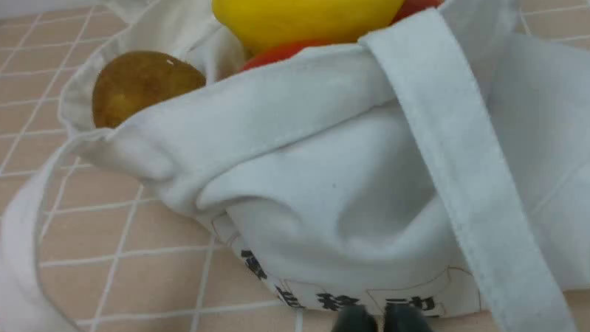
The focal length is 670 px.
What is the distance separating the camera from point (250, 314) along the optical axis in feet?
0.971

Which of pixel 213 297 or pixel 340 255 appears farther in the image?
pixel 213 297

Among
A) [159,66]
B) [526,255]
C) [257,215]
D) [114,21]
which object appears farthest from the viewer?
[114,21]

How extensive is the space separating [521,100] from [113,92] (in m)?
0.199

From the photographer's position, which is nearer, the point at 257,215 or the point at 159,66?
the point at 257,215

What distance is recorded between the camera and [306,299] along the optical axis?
0.867 ft

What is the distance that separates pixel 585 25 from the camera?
0.413 metres

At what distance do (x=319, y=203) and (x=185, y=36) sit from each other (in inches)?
7.30

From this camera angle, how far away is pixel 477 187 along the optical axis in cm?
18.3

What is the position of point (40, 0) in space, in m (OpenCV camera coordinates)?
(-0.201, -0.132, 0.564)

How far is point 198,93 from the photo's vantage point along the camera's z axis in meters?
0.219

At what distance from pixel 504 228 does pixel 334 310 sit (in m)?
0.114

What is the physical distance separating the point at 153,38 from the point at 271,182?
179 millimetres

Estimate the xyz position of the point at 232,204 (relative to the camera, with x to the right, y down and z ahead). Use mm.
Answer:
(-21, 13, 232)

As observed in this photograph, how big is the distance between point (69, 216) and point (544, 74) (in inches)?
10.46

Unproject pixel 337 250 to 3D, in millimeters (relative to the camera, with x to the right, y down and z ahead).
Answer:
(14, 28, 219)

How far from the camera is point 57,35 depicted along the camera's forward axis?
21.34 inches

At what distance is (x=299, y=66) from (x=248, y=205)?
52mm

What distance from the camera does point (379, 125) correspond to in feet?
0.698

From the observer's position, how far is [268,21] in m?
0.267

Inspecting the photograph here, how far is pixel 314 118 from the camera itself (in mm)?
212

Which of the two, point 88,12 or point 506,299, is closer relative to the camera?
point 506,299

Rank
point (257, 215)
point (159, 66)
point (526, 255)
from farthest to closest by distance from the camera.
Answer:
point (159, 66) > point (257, 215) > point (526, 255)
